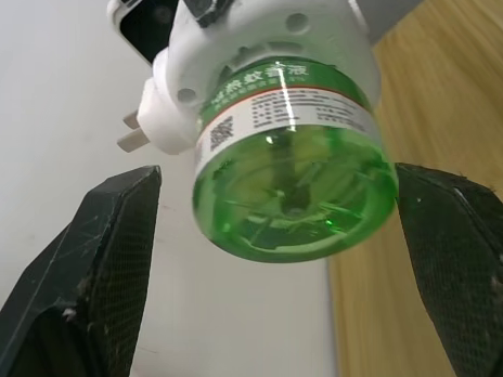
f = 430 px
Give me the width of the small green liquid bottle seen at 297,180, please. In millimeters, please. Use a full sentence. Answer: The small green liquid bottle seen at 297,180 is roughly 38 mm across.
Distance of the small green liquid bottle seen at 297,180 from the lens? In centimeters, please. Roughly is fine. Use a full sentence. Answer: The depth of the small green liquid bottle seen at 297,180 is 9 cm.
